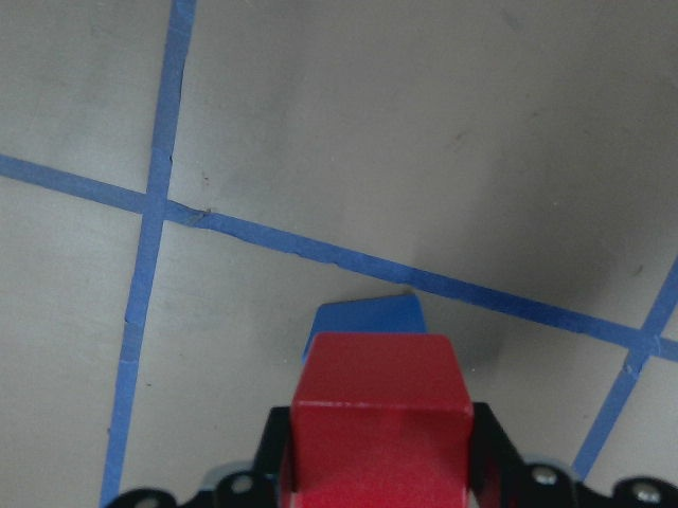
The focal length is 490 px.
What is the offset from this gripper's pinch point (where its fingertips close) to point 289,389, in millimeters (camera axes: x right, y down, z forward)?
(-38, 11, 90)

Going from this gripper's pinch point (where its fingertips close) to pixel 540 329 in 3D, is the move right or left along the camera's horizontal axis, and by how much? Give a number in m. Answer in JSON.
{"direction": "right", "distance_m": 0.082}

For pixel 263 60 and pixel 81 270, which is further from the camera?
pixel 81 270

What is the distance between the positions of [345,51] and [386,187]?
59 mm

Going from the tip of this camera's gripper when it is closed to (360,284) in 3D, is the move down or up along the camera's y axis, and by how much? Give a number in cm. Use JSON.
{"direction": "up", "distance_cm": 4.4}

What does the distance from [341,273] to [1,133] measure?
16.7 cm

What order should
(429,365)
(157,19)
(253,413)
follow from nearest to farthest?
(429,365), (157,19), (253,413)

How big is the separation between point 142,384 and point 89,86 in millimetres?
147

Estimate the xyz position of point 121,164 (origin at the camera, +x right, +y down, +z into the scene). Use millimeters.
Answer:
(-99, -40, 222)

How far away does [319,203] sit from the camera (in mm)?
221

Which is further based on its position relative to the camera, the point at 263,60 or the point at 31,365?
the point at 31,365

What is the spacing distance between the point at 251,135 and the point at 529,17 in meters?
0.122

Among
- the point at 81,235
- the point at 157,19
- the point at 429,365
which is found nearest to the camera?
the point at 429,365

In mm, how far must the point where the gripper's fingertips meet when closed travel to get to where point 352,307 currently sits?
74

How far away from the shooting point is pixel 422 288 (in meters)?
0.229

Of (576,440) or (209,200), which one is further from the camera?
(576,440)

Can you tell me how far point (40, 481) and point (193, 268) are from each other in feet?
0.541

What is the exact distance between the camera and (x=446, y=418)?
0.455ft

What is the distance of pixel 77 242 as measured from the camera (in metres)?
0.235

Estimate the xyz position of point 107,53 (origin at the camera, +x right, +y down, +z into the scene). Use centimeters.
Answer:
(-9.9, -8.5, 20.9)

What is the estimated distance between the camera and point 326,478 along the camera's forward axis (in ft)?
0.476

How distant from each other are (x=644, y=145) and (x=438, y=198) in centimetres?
8.7

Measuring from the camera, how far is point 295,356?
0.244 m

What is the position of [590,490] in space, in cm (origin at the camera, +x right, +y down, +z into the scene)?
(5.8, 5.5, 11.3)

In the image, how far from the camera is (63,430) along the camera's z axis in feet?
0.876

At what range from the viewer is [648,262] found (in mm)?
219

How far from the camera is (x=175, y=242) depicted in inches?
9.10
